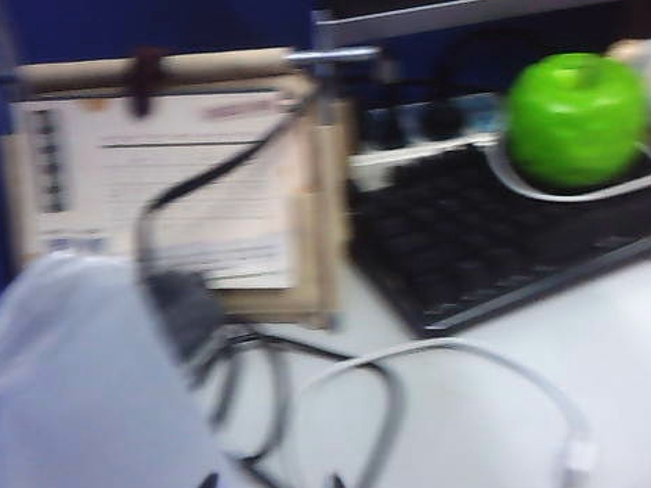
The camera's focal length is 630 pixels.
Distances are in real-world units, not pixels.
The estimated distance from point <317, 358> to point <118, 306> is 11 cm.
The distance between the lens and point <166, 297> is 33 cm.
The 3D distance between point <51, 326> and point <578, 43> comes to 49 cm.
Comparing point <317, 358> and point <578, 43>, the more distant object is point <578, 43>.
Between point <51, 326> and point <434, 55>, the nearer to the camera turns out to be point <51, 326>.
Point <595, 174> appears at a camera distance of 38 cm.
